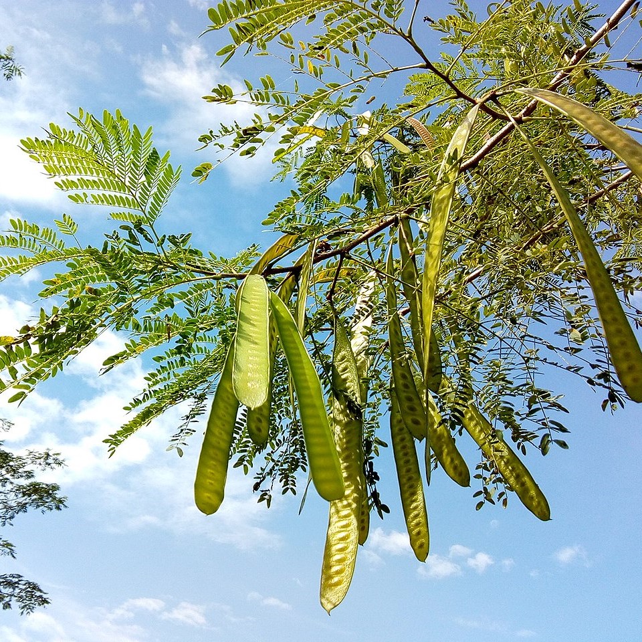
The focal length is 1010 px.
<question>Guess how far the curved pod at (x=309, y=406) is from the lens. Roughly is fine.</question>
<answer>approximately 62 cm</answer>
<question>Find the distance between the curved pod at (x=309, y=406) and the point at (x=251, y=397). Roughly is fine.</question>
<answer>approximately 4 cm</answer>
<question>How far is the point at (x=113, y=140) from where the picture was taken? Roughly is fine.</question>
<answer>approximately 77 cm</answer>
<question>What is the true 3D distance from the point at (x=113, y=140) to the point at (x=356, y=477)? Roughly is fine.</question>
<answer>approximately 31 cm</answer>
